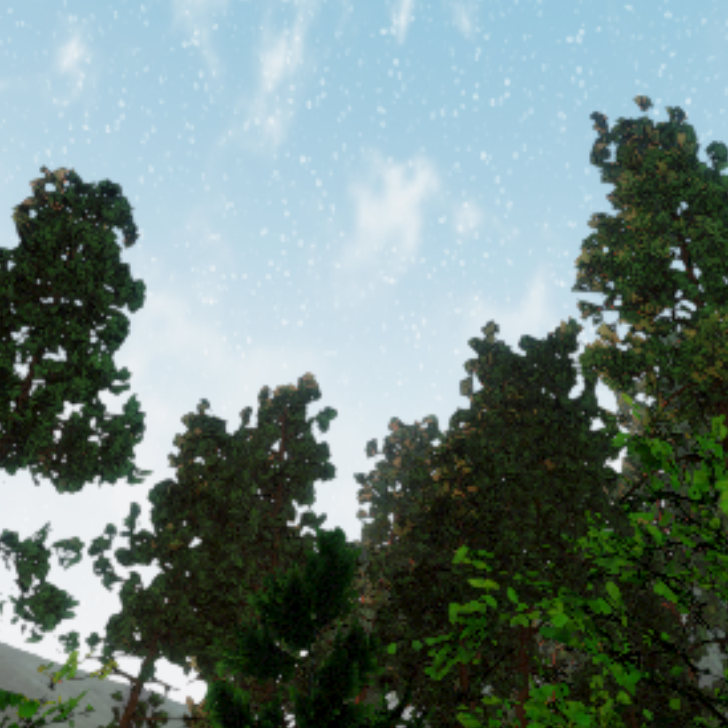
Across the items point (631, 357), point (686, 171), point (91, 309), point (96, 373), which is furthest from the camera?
point (686, 171)

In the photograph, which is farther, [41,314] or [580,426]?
[580,426]

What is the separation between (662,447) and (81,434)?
2623 centimetres

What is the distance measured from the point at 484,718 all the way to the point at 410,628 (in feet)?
39.3

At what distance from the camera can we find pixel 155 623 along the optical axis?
43.8 meters

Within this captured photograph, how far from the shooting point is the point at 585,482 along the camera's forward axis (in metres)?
52.6

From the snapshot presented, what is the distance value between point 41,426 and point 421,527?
19529 millimetres

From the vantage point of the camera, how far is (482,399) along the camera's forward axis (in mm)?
60021

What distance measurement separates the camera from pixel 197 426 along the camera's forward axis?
48925 millimetres

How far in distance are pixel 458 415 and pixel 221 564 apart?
749 inches

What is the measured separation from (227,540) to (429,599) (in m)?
11.7

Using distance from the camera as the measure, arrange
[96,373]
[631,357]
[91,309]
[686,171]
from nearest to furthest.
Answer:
[96,373], [91,309], [631,357], [686,171]

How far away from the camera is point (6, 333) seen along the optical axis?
132 feet

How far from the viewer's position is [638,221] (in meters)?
53.2

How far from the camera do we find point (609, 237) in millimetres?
57648

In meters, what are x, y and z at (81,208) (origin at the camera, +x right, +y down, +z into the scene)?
(-13.08, -7.74, 43.07)

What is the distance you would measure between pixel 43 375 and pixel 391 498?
122 ft

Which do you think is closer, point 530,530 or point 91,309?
point 91,309

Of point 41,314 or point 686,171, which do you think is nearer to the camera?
point 41,314

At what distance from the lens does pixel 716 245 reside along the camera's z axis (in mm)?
51363

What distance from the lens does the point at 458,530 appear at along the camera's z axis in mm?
45383

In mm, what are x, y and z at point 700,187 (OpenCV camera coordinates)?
(22832, -11791, 53896)

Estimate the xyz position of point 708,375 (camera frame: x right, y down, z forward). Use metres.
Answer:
(19.30, 0.76, 46.10)
